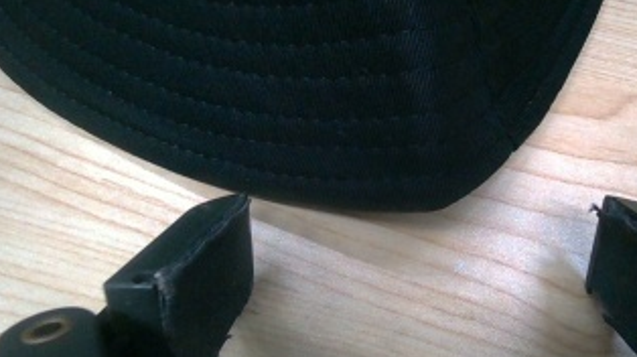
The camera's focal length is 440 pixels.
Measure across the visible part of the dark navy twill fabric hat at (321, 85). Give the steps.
Real span ~ 15.5 cm
Opposite edges: (21, 85), (560, 85)
Apparent span = 560 - 21 = 539 px
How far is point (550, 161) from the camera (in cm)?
11.9
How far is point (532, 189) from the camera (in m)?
0.115
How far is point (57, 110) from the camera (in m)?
0.125
